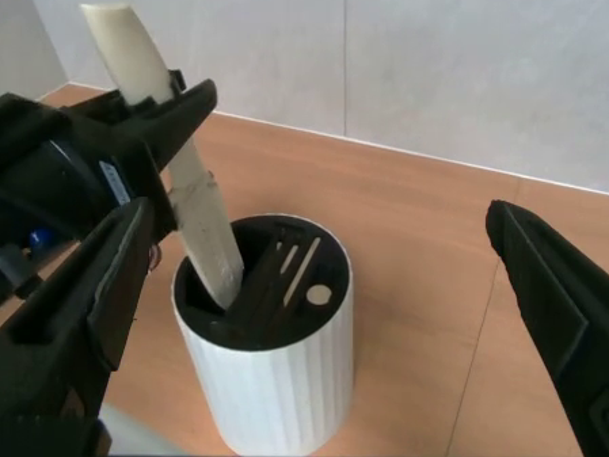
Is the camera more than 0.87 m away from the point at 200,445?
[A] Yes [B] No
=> [B]
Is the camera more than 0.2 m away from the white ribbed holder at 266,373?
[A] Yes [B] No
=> [A]
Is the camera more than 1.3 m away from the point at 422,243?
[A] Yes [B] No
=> [B]
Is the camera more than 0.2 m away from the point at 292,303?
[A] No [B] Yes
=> [B]
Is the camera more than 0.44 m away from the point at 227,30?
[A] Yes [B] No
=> [A]
